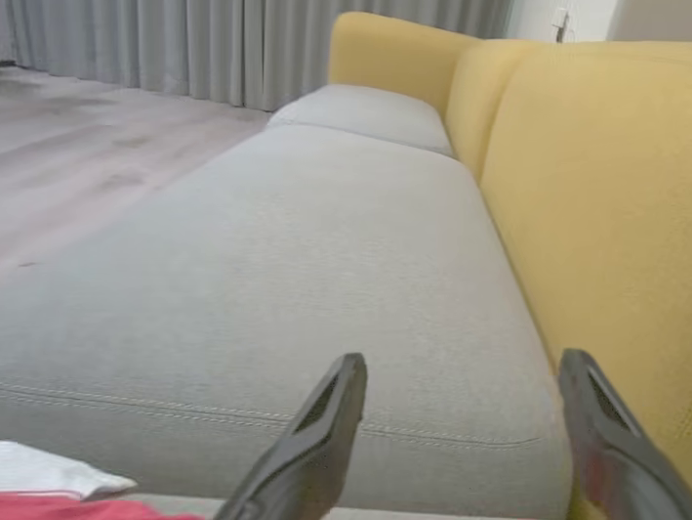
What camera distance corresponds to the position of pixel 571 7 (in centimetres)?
173.9

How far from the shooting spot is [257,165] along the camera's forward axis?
893mm

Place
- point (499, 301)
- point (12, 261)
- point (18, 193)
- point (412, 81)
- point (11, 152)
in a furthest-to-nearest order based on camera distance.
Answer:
1. point (412, 81)
2. point (11, 152)
3. point (18, 193)
4. point (12, 261)
5. point (499, 301)

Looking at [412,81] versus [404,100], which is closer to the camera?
[404,100]

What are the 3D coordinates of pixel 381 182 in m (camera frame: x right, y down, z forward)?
(0.066, -0.139, 0.907)

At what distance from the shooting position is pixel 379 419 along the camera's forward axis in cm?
38.3

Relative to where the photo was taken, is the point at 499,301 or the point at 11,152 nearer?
the point at 499,301

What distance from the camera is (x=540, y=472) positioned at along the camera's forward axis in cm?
38.0

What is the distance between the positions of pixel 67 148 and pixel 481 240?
1877 mm

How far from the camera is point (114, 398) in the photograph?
39.5 centimetres

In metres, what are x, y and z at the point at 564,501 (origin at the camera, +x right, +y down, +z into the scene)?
(0.192, 0.217, 0.380)

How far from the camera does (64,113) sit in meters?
2.612

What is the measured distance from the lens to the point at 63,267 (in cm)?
52.9

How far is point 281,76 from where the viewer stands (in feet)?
10.964

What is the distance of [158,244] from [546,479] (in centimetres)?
46.3

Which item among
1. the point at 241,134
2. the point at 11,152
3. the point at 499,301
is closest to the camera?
the point at 499,301

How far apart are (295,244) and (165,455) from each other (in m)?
0.280

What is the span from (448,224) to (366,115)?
38.76 inches

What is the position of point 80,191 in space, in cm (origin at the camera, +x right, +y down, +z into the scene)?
(-79.8, -20.0, 171.7)

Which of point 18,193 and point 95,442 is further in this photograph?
point 18,193

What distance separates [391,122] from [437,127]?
240mm

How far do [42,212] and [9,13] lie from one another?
8.297ft

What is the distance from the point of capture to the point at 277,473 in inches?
2.91
